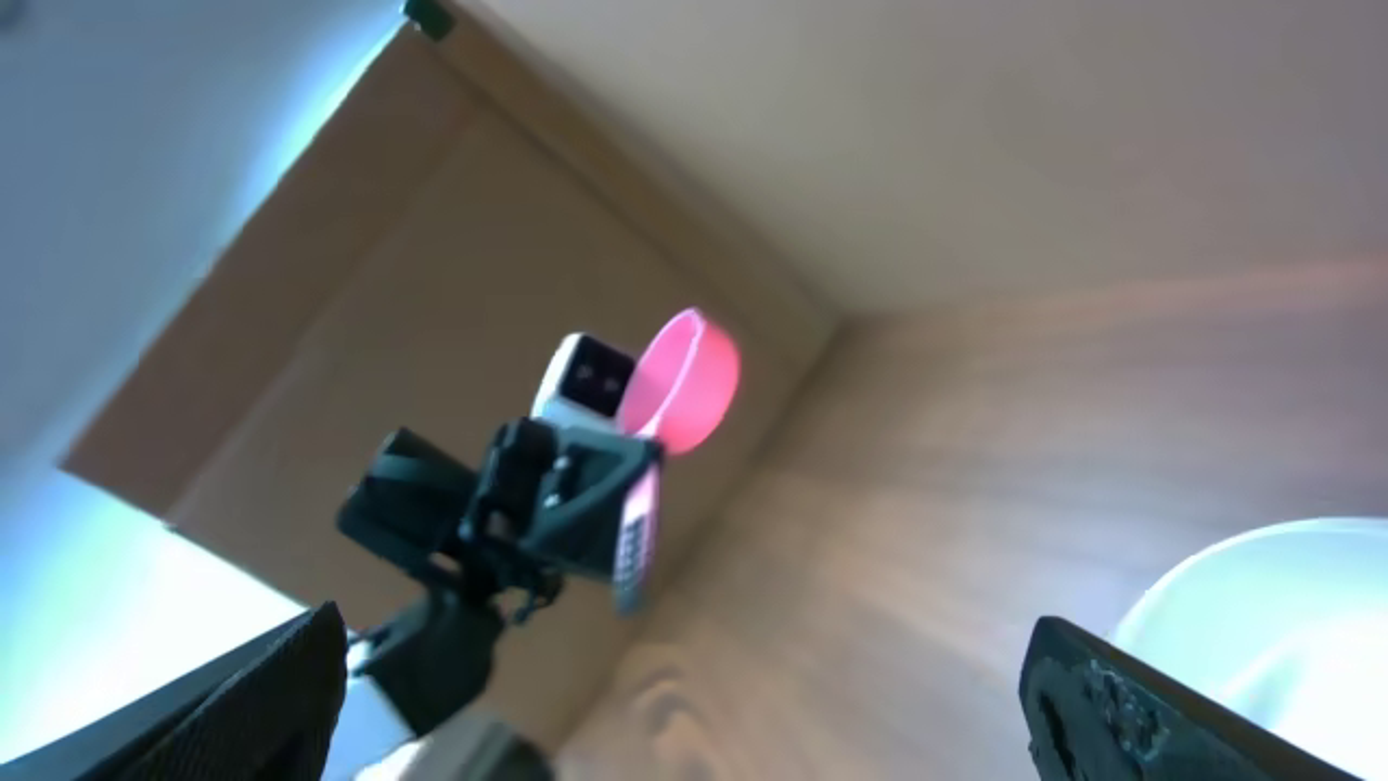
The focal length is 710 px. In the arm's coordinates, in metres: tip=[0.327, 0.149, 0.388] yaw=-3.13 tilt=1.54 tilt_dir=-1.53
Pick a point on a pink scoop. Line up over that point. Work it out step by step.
Pink scoop: pixel (677, 400)
Where the gripper would land: below the image
Error right in the image ≈ -0.058 m
Error up in the image ≈ 0.211 m
Image right, in the arm's axes = (cos(yaw), sin(yaw)) = (cos(-3.13), sin(-3.13)) = (-1.000, -0.012)
Image up, in the arm's axes = (-sin(yaw), cos(yaw)) = (0.012, -1.000)
Move = error right × image right + error up × image up = -0.058 × (-1.000, -0.012) + 0.211 × (0.012, -1.000) = (0.061, -0.210) m
Goal = tip + move = (0.327, 0.149) + (0.061, -0.210) = (0.388, -0.061) m
Distance to move = √(0.061² + (-0.210)²) = 0.219 m
Lined up before the move (within 0.02 m)? 0.219 ≥ 0.02, so no
